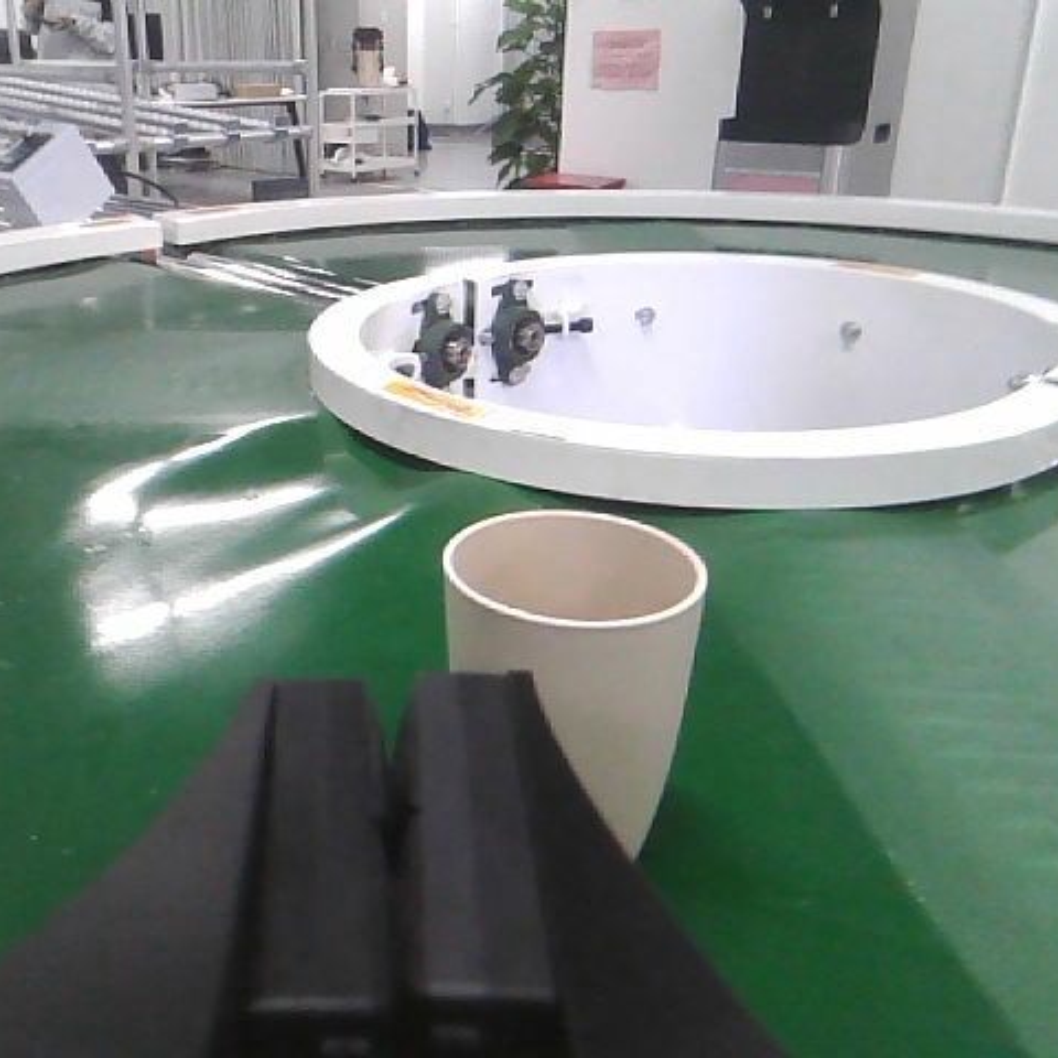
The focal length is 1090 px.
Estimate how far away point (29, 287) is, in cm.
118.3
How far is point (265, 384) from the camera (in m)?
0.846
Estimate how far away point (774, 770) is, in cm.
39.3
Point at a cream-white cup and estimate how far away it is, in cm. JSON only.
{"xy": [583, 600], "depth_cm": 36.2}
